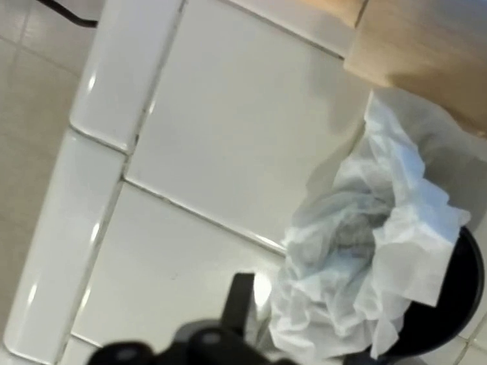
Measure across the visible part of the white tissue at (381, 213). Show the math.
True size ≈ 11.9 cm
Endpoints: (326, 357), (425, 101)
Size in the image = √((425 - 326)² + (357 - 101)²) = 274 px
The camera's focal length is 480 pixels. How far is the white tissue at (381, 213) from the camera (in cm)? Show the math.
Distance from the camera = focal length × true size / size in the image = 480 × 11.9 / 274 = 20.8 cm
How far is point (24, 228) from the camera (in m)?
1.311
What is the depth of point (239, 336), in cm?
12.1
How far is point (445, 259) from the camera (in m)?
0.171
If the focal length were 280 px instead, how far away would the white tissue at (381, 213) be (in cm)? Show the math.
Distance from the camera = focal length × true size / size in the image = 280 × 11.9 / 274 = 12.2 cm
